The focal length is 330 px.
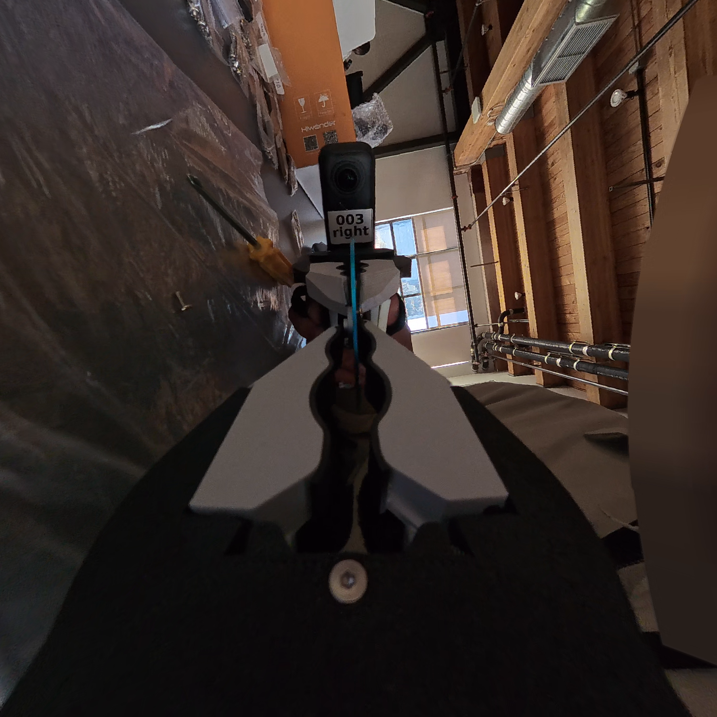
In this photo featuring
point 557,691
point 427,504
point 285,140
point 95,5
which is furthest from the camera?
point 285,140

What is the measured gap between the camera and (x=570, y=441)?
331 mm

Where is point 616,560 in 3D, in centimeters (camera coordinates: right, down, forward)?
(18.7, 14.6, 23.9)

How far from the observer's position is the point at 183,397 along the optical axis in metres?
0.116

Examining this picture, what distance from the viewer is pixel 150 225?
11.3cm

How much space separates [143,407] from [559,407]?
41.9 centimetres

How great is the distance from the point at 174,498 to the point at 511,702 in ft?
0.204

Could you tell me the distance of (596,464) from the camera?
30.1 cm

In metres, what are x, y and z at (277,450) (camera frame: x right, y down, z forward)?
(-0.019, 0.021, 0.076)

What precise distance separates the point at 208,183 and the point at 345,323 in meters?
0.102

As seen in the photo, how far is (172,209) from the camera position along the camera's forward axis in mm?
129

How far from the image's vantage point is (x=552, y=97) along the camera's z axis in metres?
3.948

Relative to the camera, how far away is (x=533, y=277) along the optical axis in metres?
4.692

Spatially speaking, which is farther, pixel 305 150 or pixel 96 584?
pixel 305 150

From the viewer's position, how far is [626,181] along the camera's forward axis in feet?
10.378

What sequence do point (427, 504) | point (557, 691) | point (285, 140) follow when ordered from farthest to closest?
point (285, 140), point (427, 504), point (557, 691)

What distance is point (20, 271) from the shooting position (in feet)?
0.222

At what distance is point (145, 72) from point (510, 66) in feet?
16.415

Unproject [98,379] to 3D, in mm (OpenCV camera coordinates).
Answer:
(-66, 5, 82)

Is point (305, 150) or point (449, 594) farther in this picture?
point (305, 150)

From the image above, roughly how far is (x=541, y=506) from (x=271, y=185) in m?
0.320

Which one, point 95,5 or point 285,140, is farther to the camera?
point 285,140

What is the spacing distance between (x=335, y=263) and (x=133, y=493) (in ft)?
0.679
